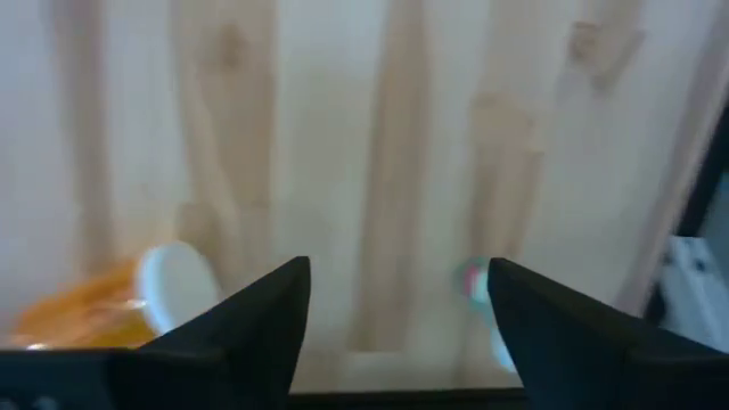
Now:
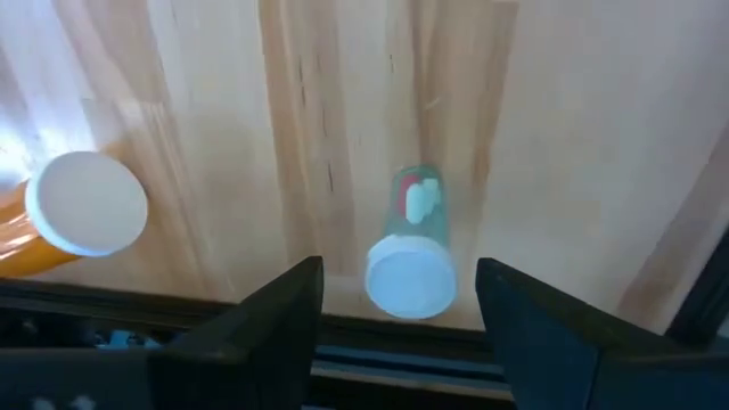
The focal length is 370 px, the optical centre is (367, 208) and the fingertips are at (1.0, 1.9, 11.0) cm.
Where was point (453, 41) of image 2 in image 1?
[502, 174]
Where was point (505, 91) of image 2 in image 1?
[532, 205]
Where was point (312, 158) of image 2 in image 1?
[386, 252]
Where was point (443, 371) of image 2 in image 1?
out of view
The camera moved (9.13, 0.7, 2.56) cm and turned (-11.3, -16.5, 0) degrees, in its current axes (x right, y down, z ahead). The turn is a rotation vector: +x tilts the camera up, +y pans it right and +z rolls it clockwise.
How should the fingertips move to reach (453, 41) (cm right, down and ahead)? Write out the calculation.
In image 1: (502, 174)
Lens distortion: small
With the camera's turn undone = (502, 174) rotated by (11.3, 16.5, 0) degrees = (651, 85)
Disparity in x = 651 - 453 = 198 px
Pixels from centre = 651 - 367 = 284 px
Depth = (focal length * move right - pixels from centre * move ahead) / disparity = (370 * 9.13 - 284 * 2.56) / 198 = (3378.1 - 727.04) / 198 = 2651.06 / 198 = 13.4 cm
Right of the camera = (x - centre x) * depth / focal length = (453 - 367) * 13.4 / 370 = 3.1 cm
Down from the camera = (y - centre y) * depth / focal length = (41 - 208) * 13.4 / 370 = -6.0 cm
From the fingertips = (right, down, depth) - fingertips = (3.1, -6.0, 13.4) - (1.0, 1.9, 11.0) = (2.1, -7.9, 2.4) cm
Between the fingers? no
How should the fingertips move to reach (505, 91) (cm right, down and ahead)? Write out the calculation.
In image 1: (532, 205)
Lens distortion: small
With the camera's turn undone = (532, 205) rotated by (11.3, 16.5, 0) degrees = (690, 122)
Disparity in x = 690 - 505 = 185 px
Pixels from centre = 690 - 367 = 323 px
Depth = (focal length * move right - pixels from centre * move ahead) / disparity = (370 * 9.13 - 323 * 2.56) / 185 = (3378.1 - 826.88) / 185 = 2551.22 / 185 = 13.8 cm
Right of the camera = (x - centre x) * depth / focal length = (505 - 367) * 13.8 / 370 = 5.1 cm
Down from the camera = (y - centre y) * depth / focal length = (91 - 208) * 13.8 / 370 = -4.4 cm
From the fingertips = (right, down, depth) - fingertips = (5.1, -4.4, 13.8) - (1.0, 1.9, 11.0) = (4.1, -6.3, 2.8) cm
Between the fingers? no
